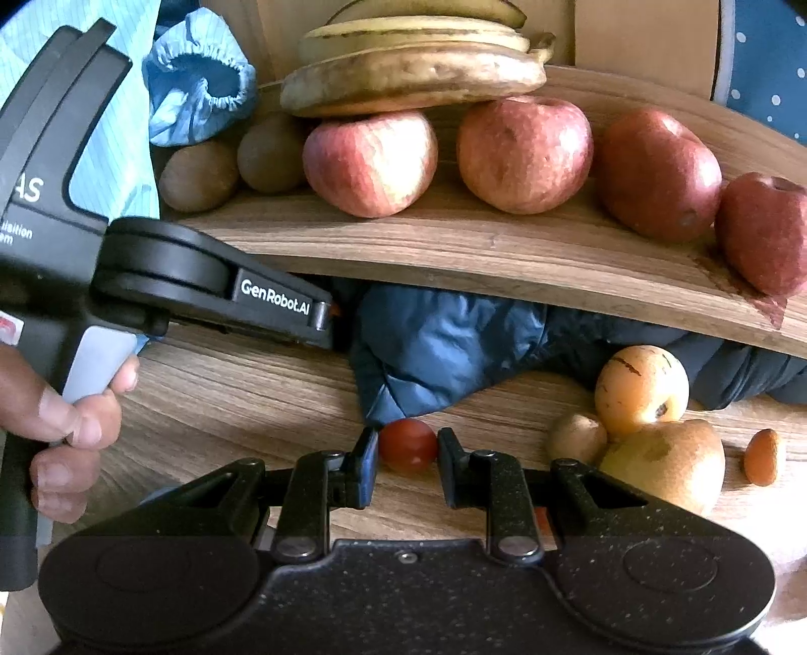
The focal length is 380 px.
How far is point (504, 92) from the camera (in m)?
0.126
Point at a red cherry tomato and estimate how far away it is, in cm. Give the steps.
Pixel: (407, 445)
Endpoints: (408, 418), (408, 473)
Size in the image = 473 - 418 = 55 px
Physical size ≈ 2.1 cm
Depth = focal length · physical size / size in the image = 380 · 2.1 / 55 = 14.5 cm
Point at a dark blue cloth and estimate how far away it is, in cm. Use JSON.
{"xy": [444, 348], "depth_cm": 17.0}
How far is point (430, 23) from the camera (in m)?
0.125
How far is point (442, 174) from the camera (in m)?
0.195
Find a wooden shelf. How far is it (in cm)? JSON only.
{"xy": [479, 252], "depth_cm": 15.7}
